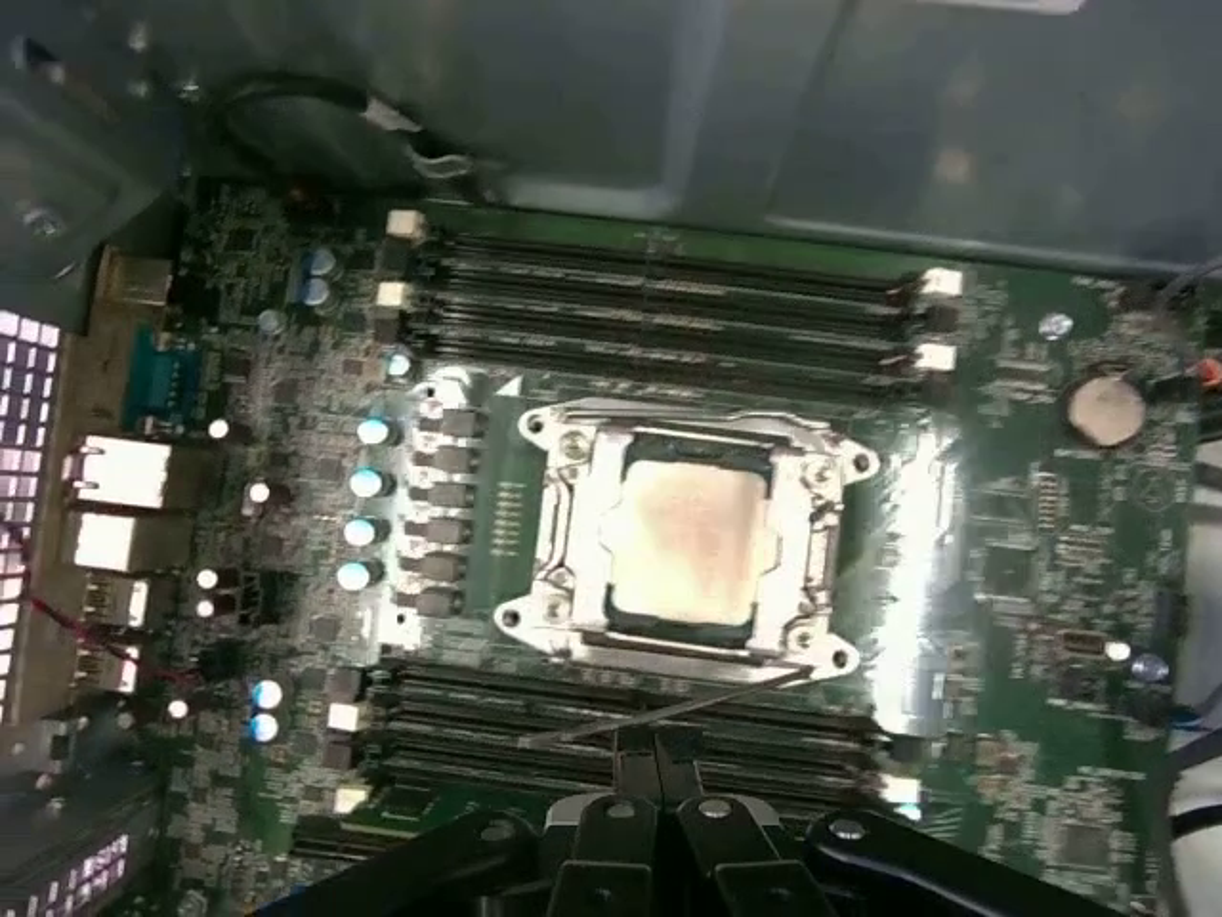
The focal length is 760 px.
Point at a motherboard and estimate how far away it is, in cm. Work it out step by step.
Position in the image: (566, 472)
Edges: (191, 547), (1177, 629)
Apparent span = sqrt((1177 - 191)^2 + (629 - 547)^2) = 989 px
Real span: about 28.7 cm
Distance from the camera = focal length * real span / apparent span = 760 * 28.7 / 989 = 22.1 cm
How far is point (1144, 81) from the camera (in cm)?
13.4
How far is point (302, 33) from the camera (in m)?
0.15
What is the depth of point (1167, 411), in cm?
21.8
